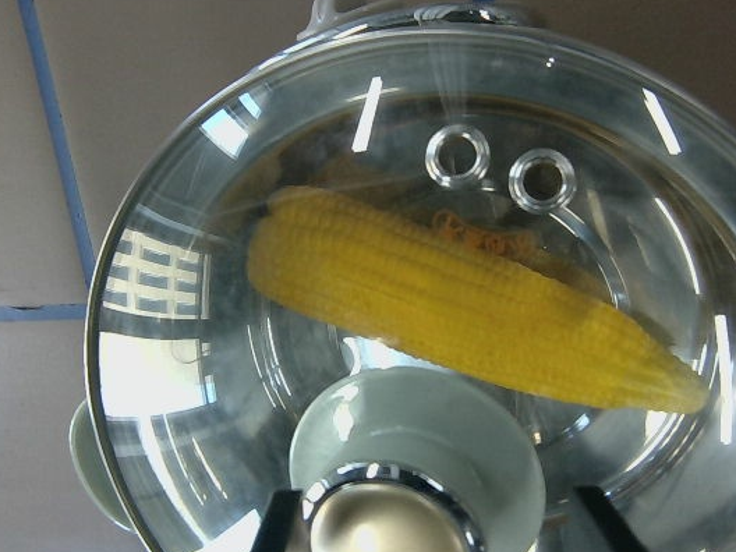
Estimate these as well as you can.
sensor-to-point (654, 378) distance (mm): 227
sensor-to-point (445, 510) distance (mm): 139
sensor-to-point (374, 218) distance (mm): 242
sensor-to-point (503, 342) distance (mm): 231
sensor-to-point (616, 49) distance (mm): 276
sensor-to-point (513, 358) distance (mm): 232
